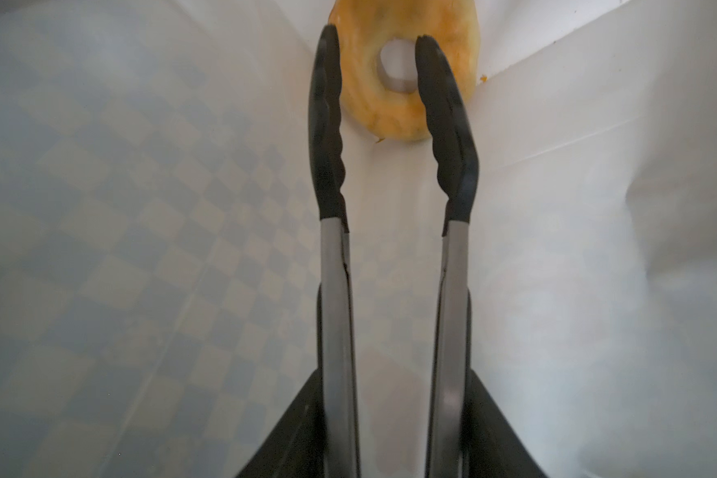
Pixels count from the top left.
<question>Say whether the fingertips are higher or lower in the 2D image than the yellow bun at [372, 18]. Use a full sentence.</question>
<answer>The fingertips are lower in the 2D image.</answer>
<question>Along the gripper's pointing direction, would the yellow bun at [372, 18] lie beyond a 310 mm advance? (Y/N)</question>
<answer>N</answer>
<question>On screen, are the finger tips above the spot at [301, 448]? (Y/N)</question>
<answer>Y.</answer>
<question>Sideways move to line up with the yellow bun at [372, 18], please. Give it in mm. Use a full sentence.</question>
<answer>The off-center distance of the yellow bun at [372, 18] from the gripper centerline is 9 mm to the left.</answer>
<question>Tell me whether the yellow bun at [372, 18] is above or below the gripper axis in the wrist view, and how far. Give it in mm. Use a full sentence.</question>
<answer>Viewed through the wrist-mounted camera, the yellow bun at [372, 18] is displaced vertically from the gripper's boresight by 119 mm up.</answer>
